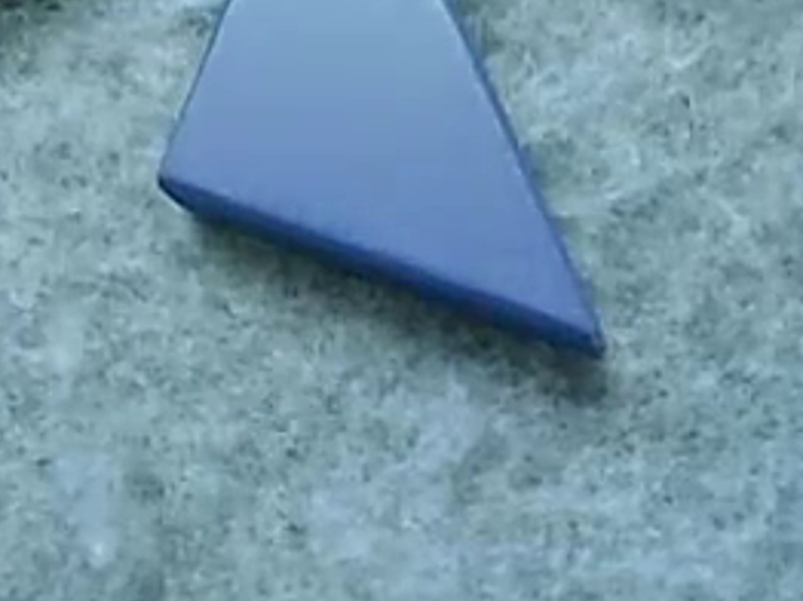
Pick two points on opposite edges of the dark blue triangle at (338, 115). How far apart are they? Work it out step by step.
Real size ≈ 3.2 cm
Opposite edges: (170, 192), (477, 53)
Apparent size = √((477 − 170)² + (192 − 53)²) = 337 px
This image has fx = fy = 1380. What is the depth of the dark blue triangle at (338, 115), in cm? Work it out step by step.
Depth = focal length × real size ÷ apparent size = 1380 × 3.2 ÷ 337 = 13.1 cm
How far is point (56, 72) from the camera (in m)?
0.147
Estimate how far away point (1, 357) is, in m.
0.145
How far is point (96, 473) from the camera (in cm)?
14.2
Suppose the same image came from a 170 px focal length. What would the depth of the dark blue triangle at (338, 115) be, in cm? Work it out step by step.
Depth = focal length × real size ÷ apparent size = 170 × 3.2 ÷ 337 = 1.6 cm
